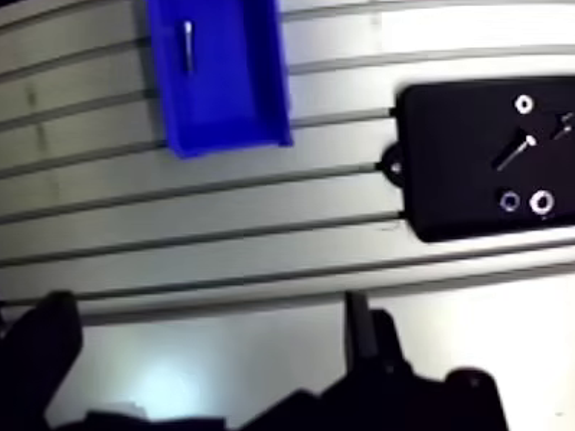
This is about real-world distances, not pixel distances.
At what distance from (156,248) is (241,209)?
0.325 feet

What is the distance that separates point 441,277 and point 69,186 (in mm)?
394

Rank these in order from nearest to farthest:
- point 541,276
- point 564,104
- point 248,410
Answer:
point 564,104 < point 541,276 < point 248,410

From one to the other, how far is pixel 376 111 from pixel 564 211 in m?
0.22

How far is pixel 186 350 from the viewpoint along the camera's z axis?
1.893 feet

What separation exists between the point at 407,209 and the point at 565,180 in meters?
0.17

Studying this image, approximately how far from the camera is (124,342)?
22.77 inches

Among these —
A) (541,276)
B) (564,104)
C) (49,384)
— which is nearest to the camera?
(49,384)

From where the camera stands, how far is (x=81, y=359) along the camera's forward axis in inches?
23.26

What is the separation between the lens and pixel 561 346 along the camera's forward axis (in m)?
0.55

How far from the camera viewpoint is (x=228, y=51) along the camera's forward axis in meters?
0.49

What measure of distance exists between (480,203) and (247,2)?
0.29 meters

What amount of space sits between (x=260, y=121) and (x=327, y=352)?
24.7 cm

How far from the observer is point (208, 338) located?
57.1cm

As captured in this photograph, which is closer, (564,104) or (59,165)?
(564,104)

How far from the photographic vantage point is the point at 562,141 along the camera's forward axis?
492 mm

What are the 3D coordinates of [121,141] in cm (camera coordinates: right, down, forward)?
(-16.3, -7.3, 52.3)

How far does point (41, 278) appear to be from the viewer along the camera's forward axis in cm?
57.5

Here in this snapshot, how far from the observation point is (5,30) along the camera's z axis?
501 mm

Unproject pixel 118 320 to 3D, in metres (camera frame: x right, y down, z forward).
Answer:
(-0.183, 0.112, 0.572)

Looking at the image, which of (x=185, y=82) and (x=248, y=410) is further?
(x=248, y=410)

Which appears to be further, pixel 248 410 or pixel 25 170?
pixel 248 410

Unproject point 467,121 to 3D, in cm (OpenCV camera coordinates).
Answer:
(16.8, -8.9, 49.4)
